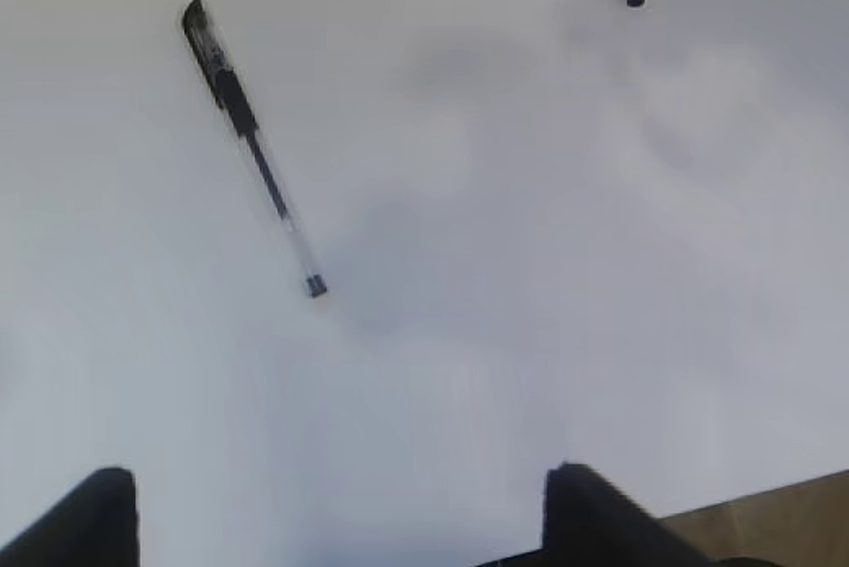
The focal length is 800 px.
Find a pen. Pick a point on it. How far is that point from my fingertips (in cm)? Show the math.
Where the fingertips would meet: pixel (342, 523), depth ≈ 12.0 cm
Pen: pixel (213, 59), depth ≈ 37.5 cm
Forward = object depth − fingertip depth = 37.5 − 12.0 = 25.5 cm
Right of the fingertips ≈ -5.6 cm
Down from the fingertips ≈ -14.9 cm
Straight-line distance = √(forward² + right² + down²) = √(25.5² + (-5.6)² + (-14.9)²) = 30.1 cm
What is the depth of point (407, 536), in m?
0.35
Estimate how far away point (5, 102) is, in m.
0.36
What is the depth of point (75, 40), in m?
0.37
